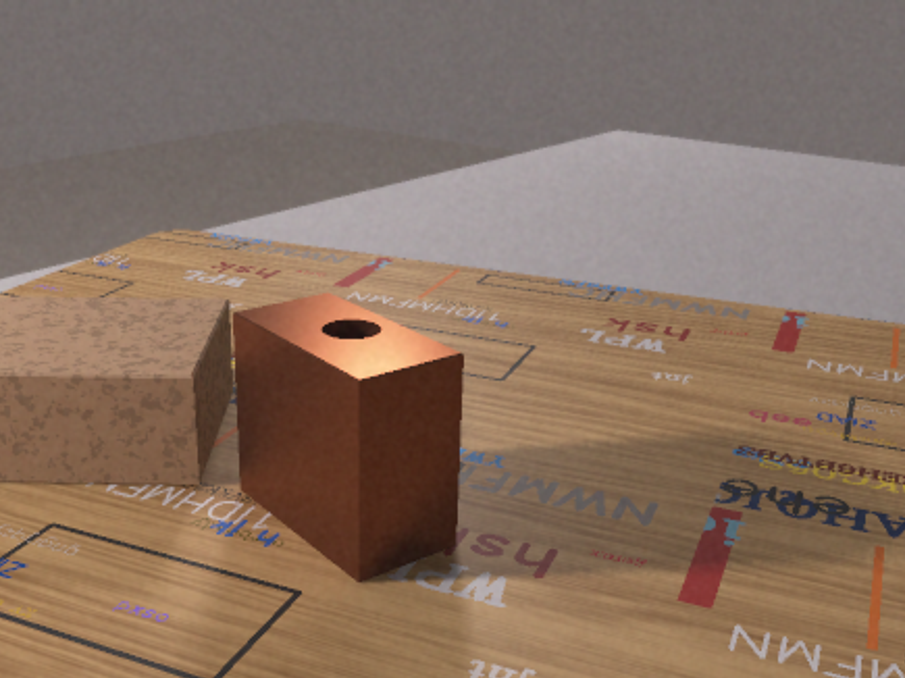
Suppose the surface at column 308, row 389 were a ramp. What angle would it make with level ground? 90°
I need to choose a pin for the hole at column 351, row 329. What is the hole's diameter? 1.6 cm
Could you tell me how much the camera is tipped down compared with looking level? 20°
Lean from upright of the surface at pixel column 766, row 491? 90°
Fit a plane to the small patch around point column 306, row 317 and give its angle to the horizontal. 0°
